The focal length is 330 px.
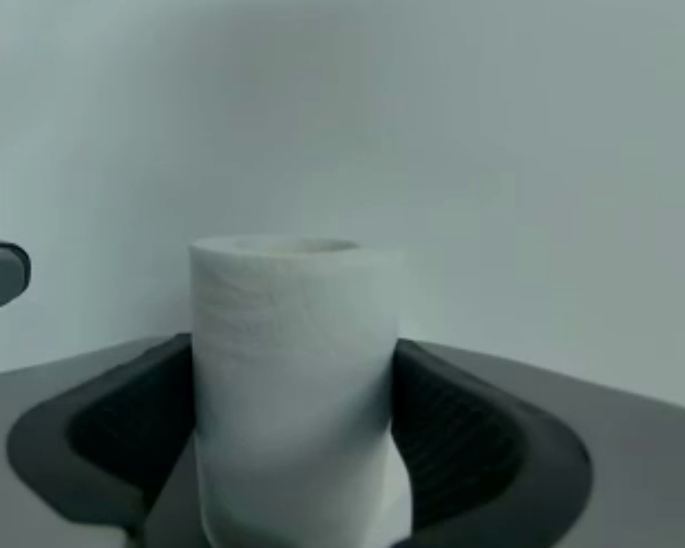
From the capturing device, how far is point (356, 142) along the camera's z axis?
18.2 cm

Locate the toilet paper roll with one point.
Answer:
(290, 401)

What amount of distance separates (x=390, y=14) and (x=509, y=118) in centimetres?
9.8

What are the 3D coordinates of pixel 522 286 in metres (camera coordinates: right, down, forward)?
(0.103, 0.011, 0.189)

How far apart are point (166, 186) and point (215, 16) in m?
0.137

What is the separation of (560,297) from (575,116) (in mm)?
109

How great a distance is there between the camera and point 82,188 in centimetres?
22.5

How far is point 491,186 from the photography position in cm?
18.0

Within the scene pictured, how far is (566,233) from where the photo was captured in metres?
0.184

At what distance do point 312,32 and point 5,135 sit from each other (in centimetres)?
34.6

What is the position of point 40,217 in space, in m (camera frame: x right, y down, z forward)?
(-0.272, -0.033, 0.232)

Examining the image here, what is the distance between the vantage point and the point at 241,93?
0.192m

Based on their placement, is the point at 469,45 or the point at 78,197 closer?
the point at 469,45

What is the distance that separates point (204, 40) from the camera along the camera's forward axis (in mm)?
192

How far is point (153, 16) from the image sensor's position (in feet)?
0.652

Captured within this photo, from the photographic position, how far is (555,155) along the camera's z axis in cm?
17.6

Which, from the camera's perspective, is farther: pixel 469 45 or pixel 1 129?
pixel 1 129
